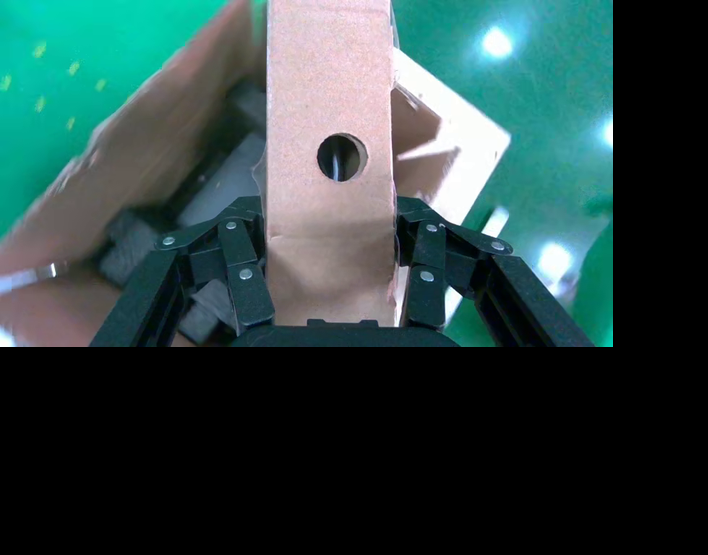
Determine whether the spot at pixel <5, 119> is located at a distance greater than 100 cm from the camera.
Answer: No.
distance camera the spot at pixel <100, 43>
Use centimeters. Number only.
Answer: 51.3
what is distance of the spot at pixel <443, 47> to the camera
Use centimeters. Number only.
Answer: 55.3
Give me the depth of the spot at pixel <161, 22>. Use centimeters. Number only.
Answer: 52.6
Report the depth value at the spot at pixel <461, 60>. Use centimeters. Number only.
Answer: 55.5
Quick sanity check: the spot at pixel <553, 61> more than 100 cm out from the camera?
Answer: No.
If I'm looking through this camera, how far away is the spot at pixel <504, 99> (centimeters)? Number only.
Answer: 55.8
